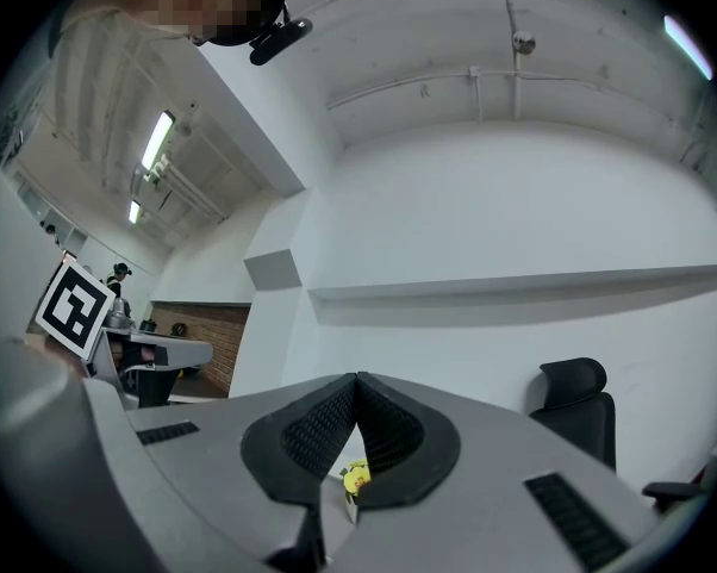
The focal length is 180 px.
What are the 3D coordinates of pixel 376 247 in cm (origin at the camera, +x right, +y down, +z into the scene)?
(9.0, -19.2, 86.1)

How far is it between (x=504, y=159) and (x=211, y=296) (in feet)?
8.494

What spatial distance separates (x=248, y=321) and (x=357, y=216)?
901 millimetres

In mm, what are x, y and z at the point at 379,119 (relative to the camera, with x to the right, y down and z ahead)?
(199, -1577, 1330)

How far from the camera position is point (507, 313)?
64.8cm

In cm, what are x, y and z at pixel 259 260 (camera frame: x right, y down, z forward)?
(-56.3, -14.8, 93.7)

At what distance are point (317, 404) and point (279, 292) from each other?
0.975 metres

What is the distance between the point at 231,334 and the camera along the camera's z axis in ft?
4.247

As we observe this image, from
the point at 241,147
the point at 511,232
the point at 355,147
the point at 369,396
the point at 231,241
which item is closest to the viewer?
the point at 369,396

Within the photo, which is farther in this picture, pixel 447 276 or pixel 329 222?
pixel 329 222

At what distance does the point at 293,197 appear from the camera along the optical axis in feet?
3.610

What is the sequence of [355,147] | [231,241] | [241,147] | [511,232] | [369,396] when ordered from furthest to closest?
1. [231,241]
2. [355,147]
3. [241,147]
4. [511,232]
5. [369,396]

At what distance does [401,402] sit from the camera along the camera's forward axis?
0.073 meters

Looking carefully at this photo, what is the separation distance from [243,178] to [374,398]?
9.734ft

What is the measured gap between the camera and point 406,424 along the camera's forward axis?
0.064 metres

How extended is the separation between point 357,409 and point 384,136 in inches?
82.09

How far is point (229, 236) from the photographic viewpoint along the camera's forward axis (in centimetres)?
188.3

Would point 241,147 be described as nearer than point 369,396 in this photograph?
No

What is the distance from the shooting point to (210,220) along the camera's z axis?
9.158 ft

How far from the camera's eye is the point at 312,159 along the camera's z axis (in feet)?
3.772

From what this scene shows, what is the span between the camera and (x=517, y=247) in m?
0.596

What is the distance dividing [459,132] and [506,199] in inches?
36.19

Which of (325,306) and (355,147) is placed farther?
(355,147)
